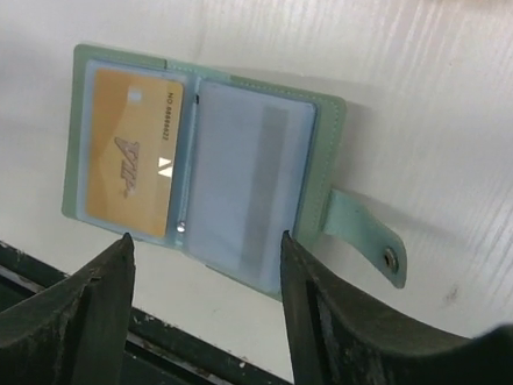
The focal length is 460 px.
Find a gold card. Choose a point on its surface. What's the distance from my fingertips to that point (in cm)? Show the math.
Where the fingertips would meet: pixel (206, 251), depth ≈ 14.9 cm
Gold card: pixel (135, 123), depth ≈ 24.6 cm
Ahead = object depth - fingertip depth = 24.6 - 14.9 = 9.7 cm
Right of the fingertips ≈ -4.2 cm
Down from the fingertips ≈ -5.6 cm
Distance = √(ahead² + right² + down²) = √(9.7² + (-4.2)² + (-5.6)²) = 12.0 cm
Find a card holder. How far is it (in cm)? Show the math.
Location: (205, 162)
Edges: (216, 269), (259, 81)
Size in the image = √((259 - 216)² + (269 - 81)²) = 193 px
True size ≈ 10.2 cm
Distance from the camera = focal length · true size / size in the image = 460 · 10.2 / 193 = 24.3 cm
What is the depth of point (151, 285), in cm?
28.2
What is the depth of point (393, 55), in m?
0.20
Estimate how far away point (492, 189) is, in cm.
19.8
